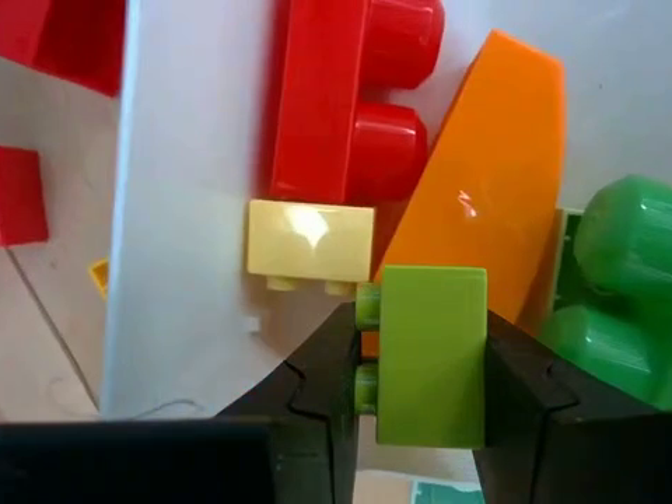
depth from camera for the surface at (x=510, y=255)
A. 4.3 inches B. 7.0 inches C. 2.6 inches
A. 4.3 inches

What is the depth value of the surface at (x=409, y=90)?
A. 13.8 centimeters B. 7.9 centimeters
A. 13.8 centimeters

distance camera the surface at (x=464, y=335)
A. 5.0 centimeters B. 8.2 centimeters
B. 8.2 centimeters

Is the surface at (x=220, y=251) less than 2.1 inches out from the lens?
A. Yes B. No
B. No

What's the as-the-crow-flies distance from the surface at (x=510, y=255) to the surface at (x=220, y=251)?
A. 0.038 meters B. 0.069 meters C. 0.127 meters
B. 0.069 meters

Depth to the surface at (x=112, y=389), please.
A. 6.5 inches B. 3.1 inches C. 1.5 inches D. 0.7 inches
B. 3.1 inches

